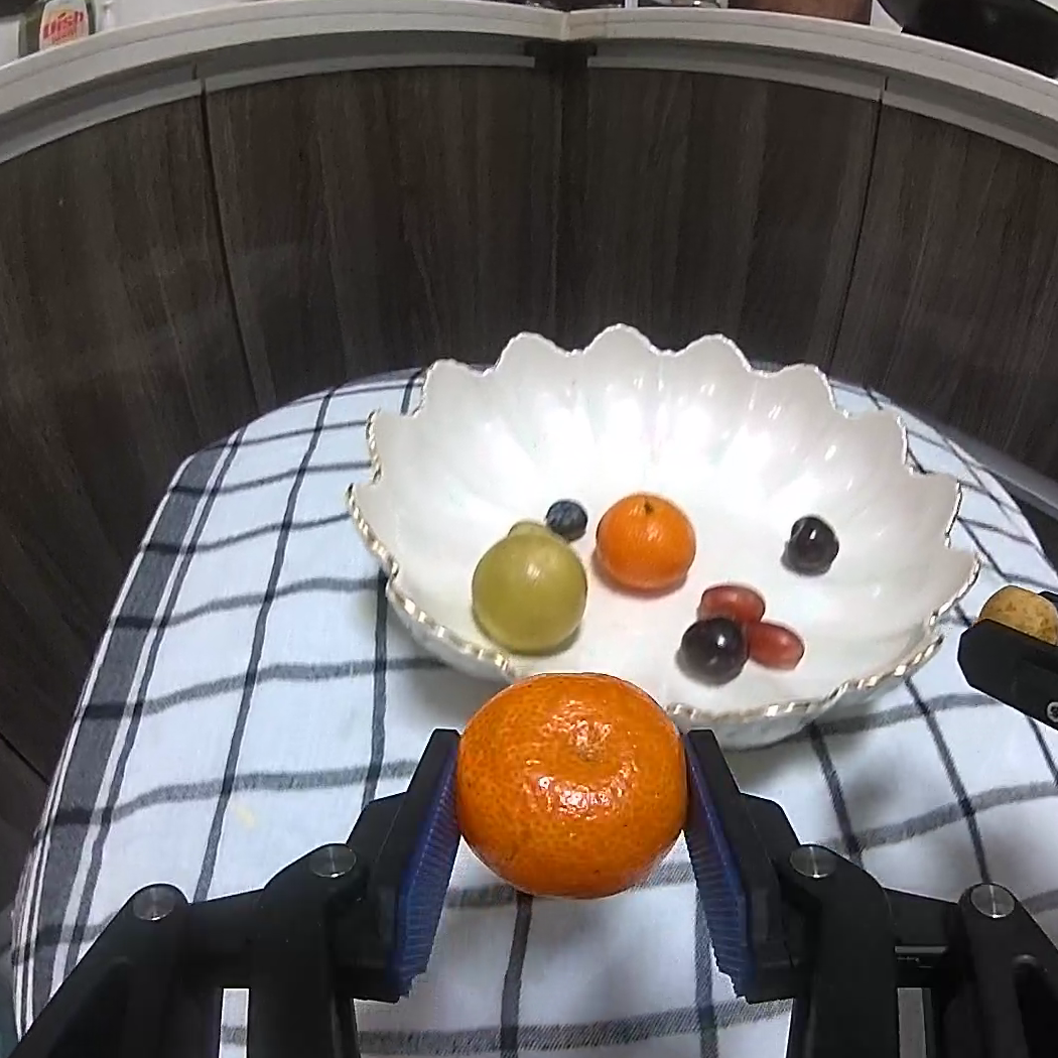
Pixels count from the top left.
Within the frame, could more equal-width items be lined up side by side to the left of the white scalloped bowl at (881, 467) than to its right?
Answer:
yes
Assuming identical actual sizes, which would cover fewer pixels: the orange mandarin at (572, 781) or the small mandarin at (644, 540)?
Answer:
the small mandarin
